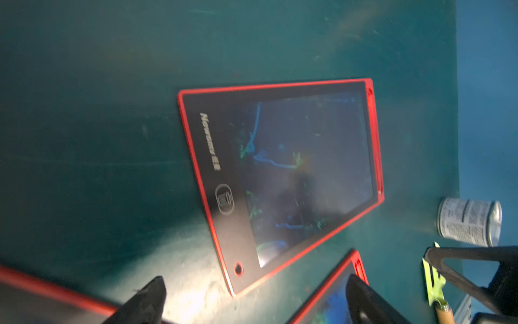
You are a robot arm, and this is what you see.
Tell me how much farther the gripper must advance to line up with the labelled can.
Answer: 167 mm
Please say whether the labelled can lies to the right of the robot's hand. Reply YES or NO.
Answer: YES
